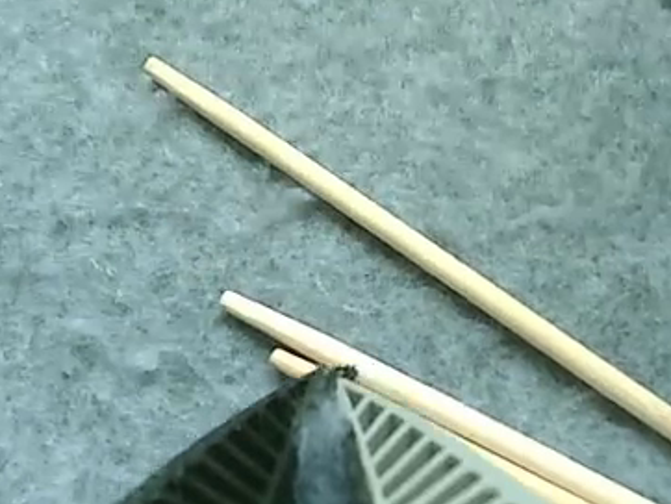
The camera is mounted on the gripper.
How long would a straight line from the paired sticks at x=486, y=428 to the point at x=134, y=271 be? Approximately 83 millimetres.
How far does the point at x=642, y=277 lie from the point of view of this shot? 171 millimetres or so.
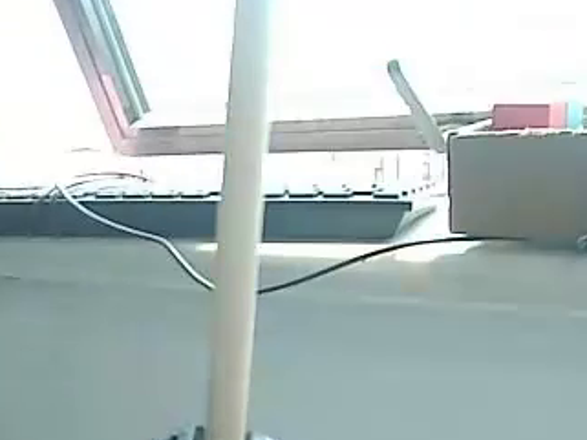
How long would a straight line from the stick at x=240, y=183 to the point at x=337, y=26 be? Approximately 762 millimetres.
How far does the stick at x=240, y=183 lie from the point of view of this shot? 120 millimetres or so.
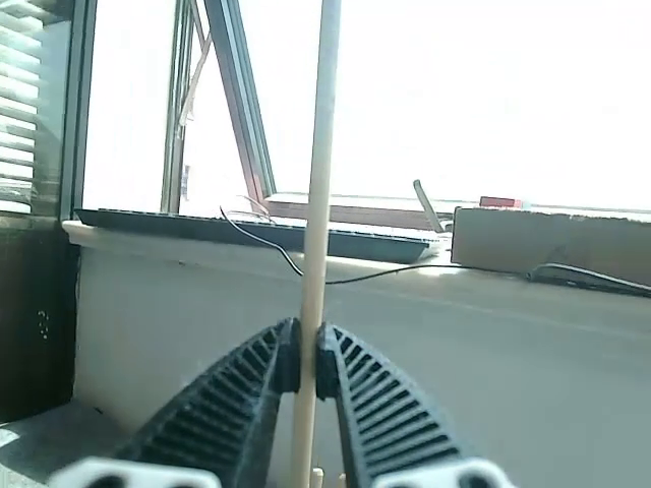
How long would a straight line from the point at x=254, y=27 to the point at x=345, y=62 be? Approximately 184 millimetres.
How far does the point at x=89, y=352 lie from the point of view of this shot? 651 millimetres or so.
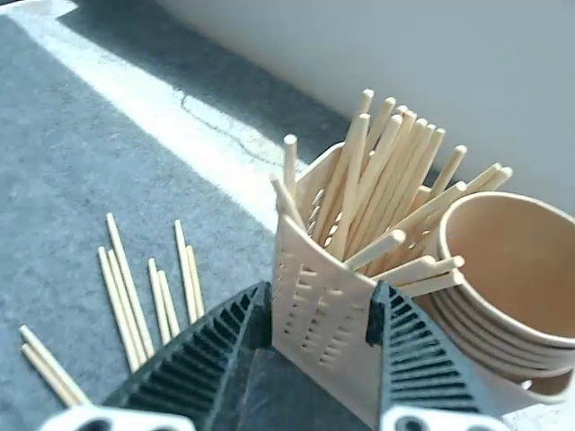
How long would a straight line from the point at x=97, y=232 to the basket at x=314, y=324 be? Approximately 213 millimetres.
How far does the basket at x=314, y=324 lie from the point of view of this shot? 246 millimetres or so.
